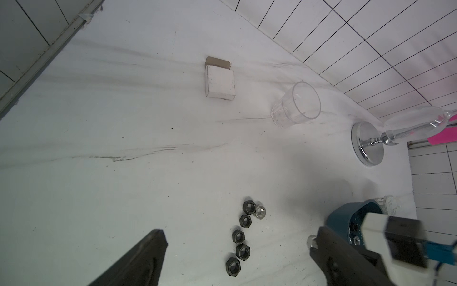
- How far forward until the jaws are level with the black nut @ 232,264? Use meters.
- 0.104 m.
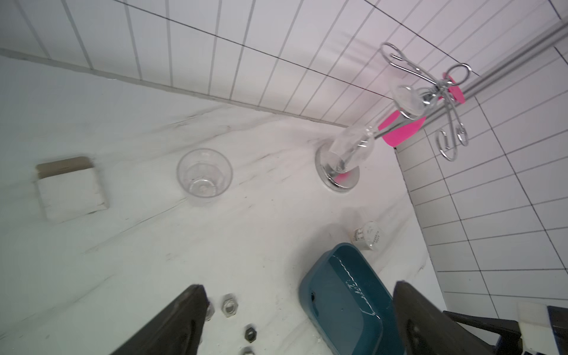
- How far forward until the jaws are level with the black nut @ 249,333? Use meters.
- 0.133 m.
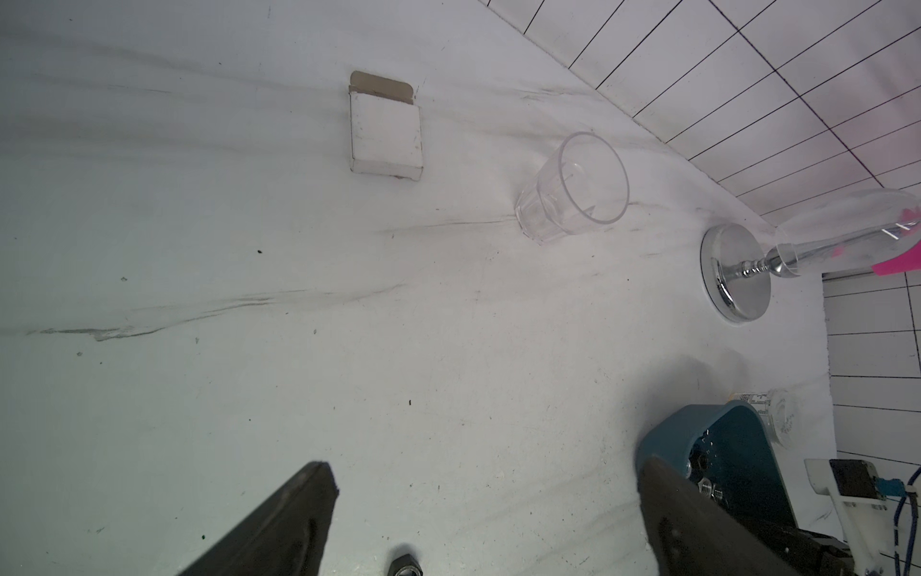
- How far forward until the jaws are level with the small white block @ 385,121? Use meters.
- 0.258 m.
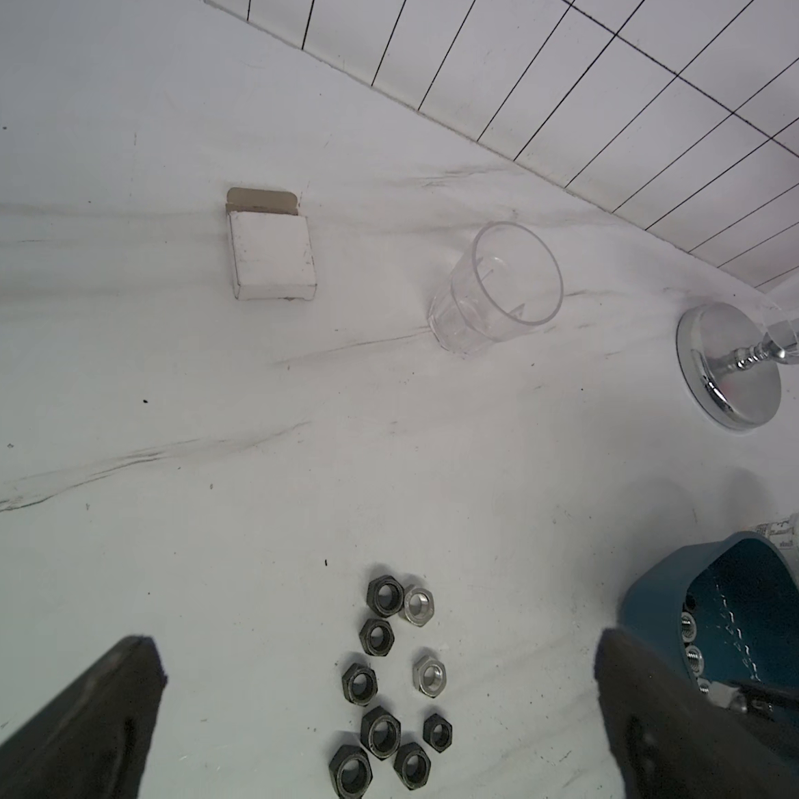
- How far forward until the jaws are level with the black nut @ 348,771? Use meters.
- 0.096 m.
